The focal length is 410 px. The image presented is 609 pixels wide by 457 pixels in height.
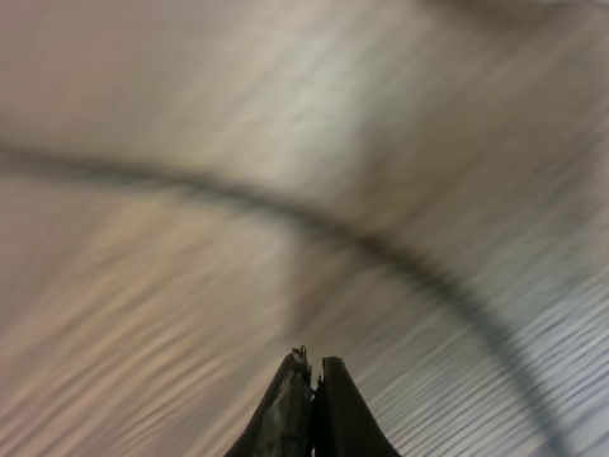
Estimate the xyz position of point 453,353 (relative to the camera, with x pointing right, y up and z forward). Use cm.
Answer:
(5.4, -4.5, 14.7)

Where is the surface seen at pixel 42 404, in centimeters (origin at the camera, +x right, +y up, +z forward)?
(-11.7, -7.9, 18.8)

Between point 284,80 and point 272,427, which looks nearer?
point 272,427

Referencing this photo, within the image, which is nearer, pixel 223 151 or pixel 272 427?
pixel 272 427

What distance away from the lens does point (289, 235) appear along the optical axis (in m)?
0.149

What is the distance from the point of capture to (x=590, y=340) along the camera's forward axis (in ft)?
0.447

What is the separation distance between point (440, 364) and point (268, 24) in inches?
5.24

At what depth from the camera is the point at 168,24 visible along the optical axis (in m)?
0.142

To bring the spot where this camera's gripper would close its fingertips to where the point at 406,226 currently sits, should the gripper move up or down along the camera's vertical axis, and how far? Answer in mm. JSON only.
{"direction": "up", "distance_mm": 35}

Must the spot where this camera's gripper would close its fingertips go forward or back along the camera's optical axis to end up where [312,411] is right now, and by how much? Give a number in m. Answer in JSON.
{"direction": "back", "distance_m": 0.021}

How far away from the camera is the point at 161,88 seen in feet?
0.483

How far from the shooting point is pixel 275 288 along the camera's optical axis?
0.507 ft

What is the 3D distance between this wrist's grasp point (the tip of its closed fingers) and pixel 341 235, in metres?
0.061

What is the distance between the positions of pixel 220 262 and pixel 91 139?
0.218ft

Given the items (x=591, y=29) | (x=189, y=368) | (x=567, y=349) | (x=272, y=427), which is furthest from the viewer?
(x=189, y=368)

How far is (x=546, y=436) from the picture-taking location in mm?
146

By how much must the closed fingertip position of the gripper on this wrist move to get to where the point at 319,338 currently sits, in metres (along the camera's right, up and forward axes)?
(0.002, -0.007, 0.061)

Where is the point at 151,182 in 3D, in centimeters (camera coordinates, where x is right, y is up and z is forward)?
(-5.7, 1.7, 15.5)

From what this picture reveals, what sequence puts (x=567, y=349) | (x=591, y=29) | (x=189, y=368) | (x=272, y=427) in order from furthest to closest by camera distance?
1. (x=189, y=368)
2. (x=567, y=349)
3. (x=591, y=29)
4. (x=272, y=427)

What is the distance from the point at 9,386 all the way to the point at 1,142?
109 mm

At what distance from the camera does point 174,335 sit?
6.59 inches

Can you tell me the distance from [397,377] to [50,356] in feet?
0.485

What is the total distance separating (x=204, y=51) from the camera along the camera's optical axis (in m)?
0.142

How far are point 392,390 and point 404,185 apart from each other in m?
0.077

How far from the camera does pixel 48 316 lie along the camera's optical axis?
17.7 centimetres

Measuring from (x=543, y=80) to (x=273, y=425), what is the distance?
125 mm

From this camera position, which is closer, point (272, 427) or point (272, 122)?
point (272, 427)
